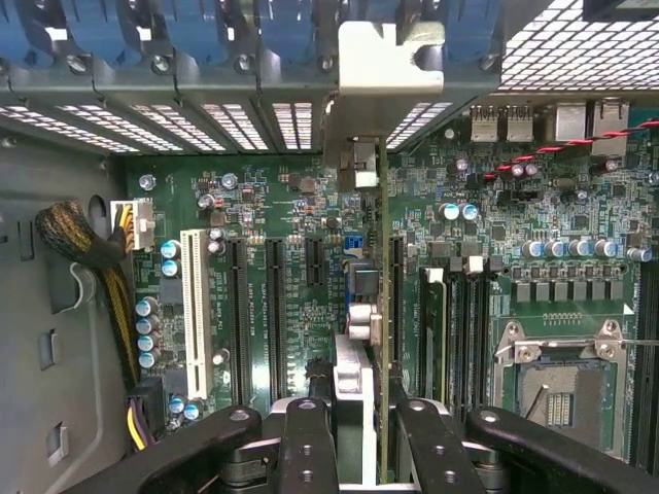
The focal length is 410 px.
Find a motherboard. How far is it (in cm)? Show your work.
Location: (513, 270)
Endpoints: (134, 261), (639, 294)
Apparent size = √((639 - 134)² + (294 - 261)²) = 506 px
True size ≈ 27.6 cm
Distance from the camera = focal length · true size / apparent size = 410 · 27.6 / 506 = 22.4 cm
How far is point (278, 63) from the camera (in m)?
0.100
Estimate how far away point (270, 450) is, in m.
0.097
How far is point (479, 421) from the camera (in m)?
0.100
